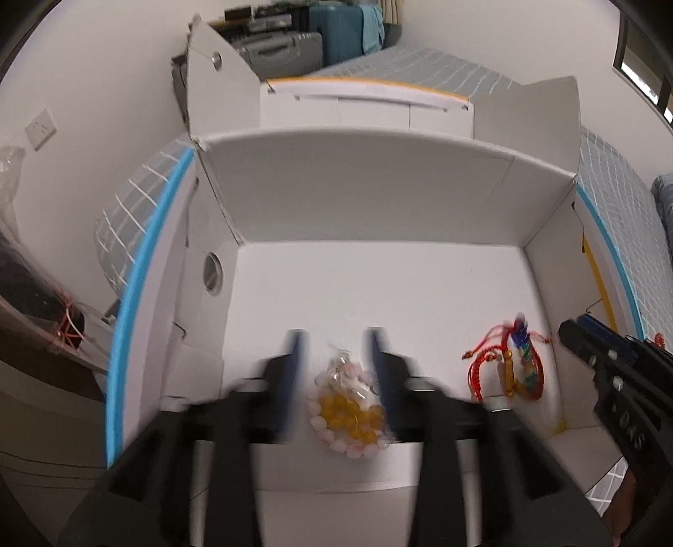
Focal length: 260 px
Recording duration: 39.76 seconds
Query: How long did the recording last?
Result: The recording lasted 39.76 seconds.
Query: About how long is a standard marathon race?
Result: A standard marathon is about 42.2 kilometers long.
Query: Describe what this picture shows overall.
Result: An open white cardboard box with blue edging sits on a grid-patterned bed, holding a bunch of pink and yellow beads and a red cord with colorful parts. Dark gripper jaws reach in from the bottom of the view. Luggage stands against a white wall in the background.
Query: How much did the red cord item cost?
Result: Can't tell from the photo.
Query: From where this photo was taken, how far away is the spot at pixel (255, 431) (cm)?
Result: Roughly 6.4 cm from the viewpoint.
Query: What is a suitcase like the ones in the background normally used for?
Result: It is used to carry clothes and belongings when traveling.
